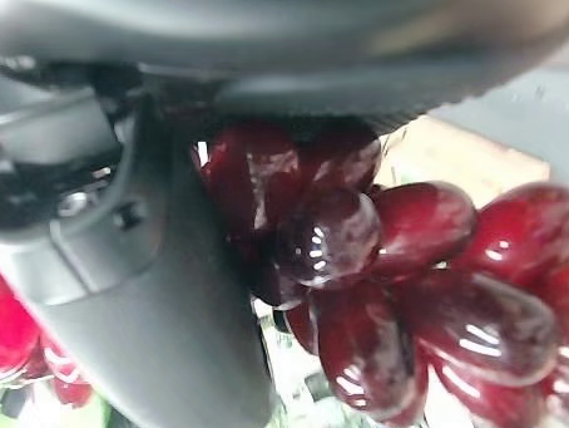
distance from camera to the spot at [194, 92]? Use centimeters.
Roughly 5.8 centimeters from the viewpoint.
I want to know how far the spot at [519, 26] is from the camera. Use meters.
0.051 meters, roughly.
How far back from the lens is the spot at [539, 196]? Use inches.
3.9 inches or so.
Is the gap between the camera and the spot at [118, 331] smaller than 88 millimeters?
Yes
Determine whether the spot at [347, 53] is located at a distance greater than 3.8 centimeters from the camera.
Yes
